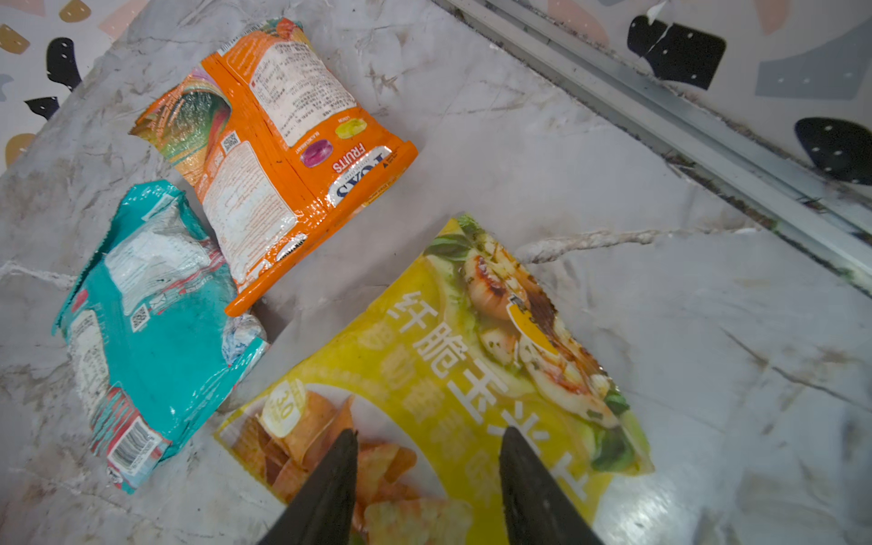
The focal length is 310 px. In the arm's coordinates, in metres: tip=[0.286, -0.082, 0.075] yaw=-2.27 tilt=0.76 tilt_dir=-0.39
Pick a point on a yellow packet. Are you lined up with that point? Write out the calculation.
Yellow packet: at (448, 368)
Spot straight below the gripper: (440, 436)
Offset right in the image ≈ 0.003 m
Offset up in the image ≈ 0.022 m
Image right, in the arm's axes = (cos(yaw), sin(yaw)) = (cos(-2.27), sin(-2.27)) = (-0.644, -0.765)
Image up, in the arm's axes = (-sin(yaw), cos(yaw)) = (0.765, -0.644)
Move = offset right × image right + offset up × image up = 0.003 × (-0.644, -0.765) + 0.022 × (0.765, -0.644) = (0.015, -0.016) m
Target = tip + move = (0.286, -0.082) + (0.015, -0.016) = (0.301, -0.098) m
Distance to move = √(0.015² + (-0.016)²) = 0.022 m
Lined up (within 0.02 m)? 0.022 ≥ 0.02, so no
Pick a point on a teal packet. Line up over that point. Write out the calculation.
Teal packet: at (156, 339)
Spot straight below the gripper: (440, 436)
Offset right in the image ≈ -0.172 m
Offset up in the image ≈ 0.033 m
Image right, in the arm's axes = (cos(yaw), sin(yaw)) = (cos(-2.27), sin(-2.27)) = (-0.644, -0.765)
Image up, in the arm's axes = (-sin(yaw), cos(yaw)) = (0.765, -0.644)
Move = offset right × image right + offset up × image up = -0.172 × (-0.644, -0.765) + 0.033 × (0.765, -0.644) = (0.136, 0.110) m
Target = tip + move = (0.286, -0.082) + (0.136, 0.110) = (0.422, 0.028) m
Distance to move = √(0.136² + 0.110²) = 0.175 m
Lined up before moving (within 0.02 m)? 0.175 ≥ 0.02, so no
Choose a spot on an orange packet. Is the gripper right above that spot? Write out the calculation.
Orange packet: at (274, 156)
Spot straight below the gripper: (440, 436)
Offset right in the image ≈ -0.095 m
Offset up in the image ≈ 0.124 m
Image right, in the arm's axes = (cos(yaw), sin(yaw)) = (cos(-2.27), sin(-2.27)) = (-0.644, -0.765)
Image up, in the arm's axes = (-sin(yaw), cos(yaw)) = (0.765, -0.644)
Move = offset right × image right + offset up × image up = -0.095 × (-0.644, -0.765) + 0.124 × (0.765, -0.644) = (0.156, -0.007) m
Target = tip + move = (0.286, -0.082) + (0.156, -0.007) = (0.442, -0.089) m
Distance to move = √(0.156² + (-0.007)²) = 0.156 m
Lined up (within 0.02 m)? 0.156 ≥ 0.02, so no
